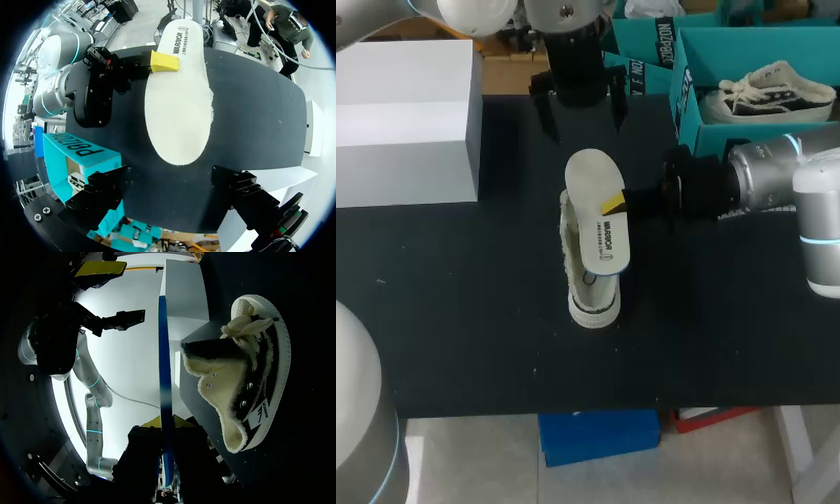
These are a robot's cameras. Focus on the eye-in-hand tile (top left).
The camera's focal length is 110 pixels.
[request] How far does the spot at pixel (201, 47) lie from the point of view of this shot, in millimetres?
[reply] 127 millimetres
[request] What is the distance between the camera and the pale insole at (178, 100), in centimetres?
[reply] 13.1 centimetres
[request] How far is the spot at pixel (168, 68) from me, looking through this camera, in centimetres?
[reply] 12.6 centimetres
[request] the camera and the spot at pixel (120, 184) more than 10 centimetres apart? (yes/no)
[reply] No
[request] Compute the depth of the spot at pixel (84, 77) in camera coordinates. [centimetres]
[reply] 10.3 centimetres
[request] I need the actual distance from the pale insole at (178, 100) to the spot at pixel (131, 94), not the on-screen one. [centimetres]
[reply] 24.0 centimetres
